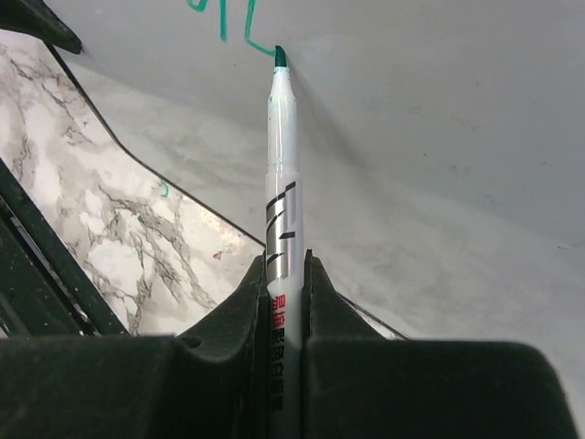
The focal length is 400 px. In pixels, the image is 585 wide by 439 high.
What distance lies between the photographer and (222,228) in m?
0.345

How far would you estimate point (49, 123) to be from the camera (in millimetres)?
376

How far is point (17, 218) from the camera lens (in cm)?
38.7

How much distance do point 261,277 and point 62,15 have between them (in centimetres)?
16.4

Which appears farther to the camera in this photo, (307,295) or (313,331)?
(307,295)

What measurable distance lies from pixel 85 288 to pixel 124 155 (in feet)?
0.416

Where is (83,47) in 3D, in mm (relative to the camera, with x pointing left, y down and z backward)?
(104, -85, -201)

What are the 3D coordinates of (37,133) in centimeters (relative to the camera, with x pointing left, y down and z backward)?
(23.7, -8.0, -37.9)

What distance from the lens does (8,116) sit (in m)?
0.384

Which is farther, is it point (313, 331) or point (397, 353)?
point (313, 331)

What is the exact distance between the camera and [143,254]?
1.180ft

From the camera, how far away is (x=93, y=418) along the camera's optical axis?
0.100 feet

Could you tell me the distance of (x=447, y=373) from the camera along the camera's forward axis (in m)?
0.032

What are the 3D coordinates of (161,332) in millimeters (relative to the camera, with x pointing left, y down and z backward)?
(114, 99, -357)

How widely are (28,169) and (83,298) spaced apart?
132 millimetres

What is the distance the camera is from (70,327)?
0.375m

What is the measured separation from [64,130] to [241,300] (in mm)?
352

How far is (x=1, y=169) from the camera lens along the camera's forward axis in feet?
1.276

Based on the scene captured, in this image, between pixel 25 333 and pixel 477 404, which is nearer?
pixel 477 404

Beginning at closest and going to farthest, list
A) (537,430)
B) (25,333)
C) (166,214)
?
(537,430), (166,214), (25,333)

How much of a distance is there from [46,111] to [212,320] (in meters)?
0.378

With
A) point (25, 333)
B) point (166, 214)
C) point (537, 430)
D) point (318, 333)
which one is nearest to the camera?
point (537, 430)

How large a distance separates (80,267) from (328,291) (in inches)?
13.23
